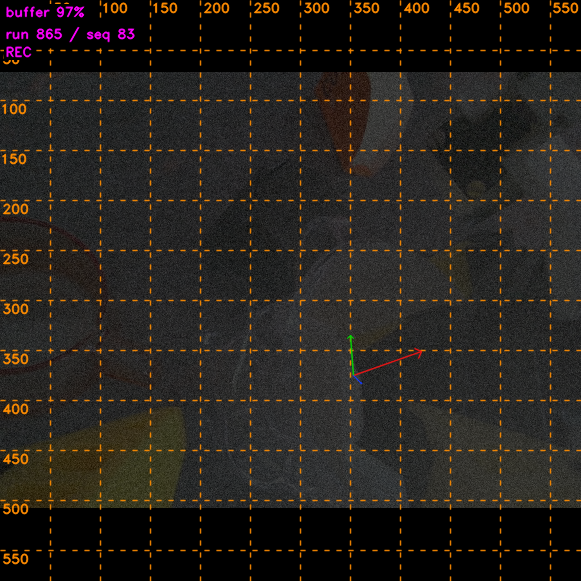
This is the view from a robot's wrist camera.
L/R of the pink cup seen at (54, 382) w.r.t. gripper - left
